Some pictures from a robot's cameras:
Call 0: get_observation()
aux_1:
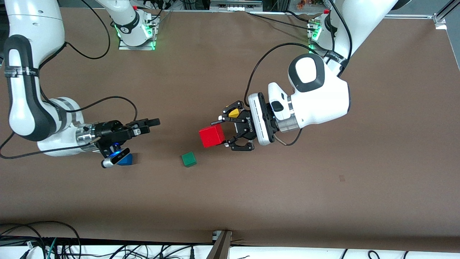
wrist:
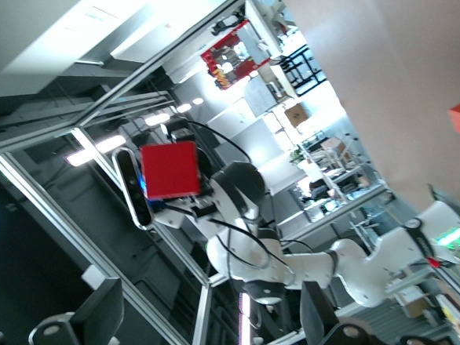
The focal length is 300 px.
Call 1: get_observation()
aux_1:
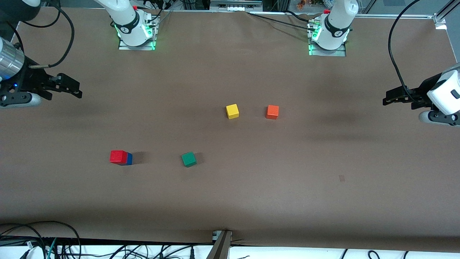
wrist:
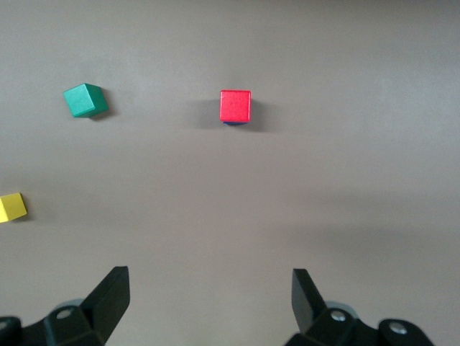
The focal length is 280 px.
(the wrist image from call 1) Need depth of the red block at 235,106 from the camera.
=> 18in
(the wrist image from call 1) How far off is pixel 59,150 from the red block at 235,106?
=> 16in
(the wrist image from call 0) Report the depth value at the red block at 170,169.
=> 12in
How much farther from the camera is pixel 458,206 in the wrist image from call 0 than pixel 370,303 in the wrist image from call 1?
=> 10in
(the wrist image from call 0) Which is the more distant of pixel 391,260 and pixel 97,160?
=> pixel 97,160
